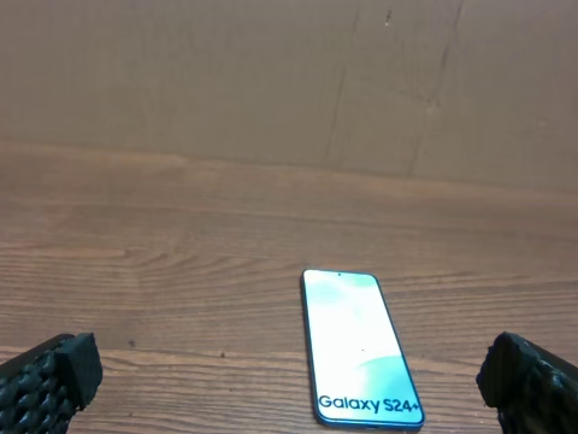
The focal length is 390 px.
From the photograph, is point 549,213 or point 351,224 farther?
point 549,213

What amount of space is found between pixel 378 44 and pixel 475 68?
6.05 inches

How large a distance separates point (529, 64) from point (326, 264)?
1.506 ft

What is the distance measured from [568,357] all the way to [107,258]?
0.428 metres

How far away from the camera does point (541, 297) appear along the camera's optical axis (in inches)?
16.43

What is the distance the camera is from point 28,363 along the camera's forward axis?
0.244 ft

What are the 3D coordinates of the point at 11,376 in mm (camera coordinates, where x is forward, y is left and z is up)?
(69, 51, -29)

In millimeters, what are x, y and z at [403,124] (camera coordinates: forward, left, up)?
(618, -179, 144)

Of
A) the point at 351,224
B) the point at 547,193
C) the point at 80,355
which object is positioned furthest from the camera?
the point at 547,193

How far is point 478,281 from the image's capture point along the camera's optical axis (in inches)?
16.78

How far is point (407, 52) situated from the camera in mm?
567

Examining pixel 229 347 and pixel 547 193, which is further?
pixel 547 193

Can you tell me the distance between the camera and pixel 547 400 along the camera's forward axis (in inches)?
2.87

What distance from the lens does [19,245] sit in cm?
36.4

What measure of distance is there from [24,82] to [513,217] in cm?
72.7

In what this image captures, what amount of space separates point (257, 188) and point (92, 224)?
217 millimetres

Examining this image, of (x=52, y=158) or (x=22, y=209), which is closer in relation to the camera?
(x=22, y=209)

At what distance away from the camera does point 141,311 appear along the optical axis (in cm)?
31.7

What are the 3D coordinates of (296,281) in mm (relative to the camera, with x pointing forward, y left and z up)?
(380, -7, -62)

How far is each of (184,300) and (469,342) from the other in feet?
0.820

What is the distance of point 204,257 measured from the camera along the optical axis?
0.392 m

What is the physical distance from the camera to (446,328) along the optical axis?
0.355 meters

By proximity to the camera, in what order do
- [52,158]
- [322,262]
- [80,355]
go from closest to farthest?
1. [80,355]
2. [322,262]
3. [52,158]
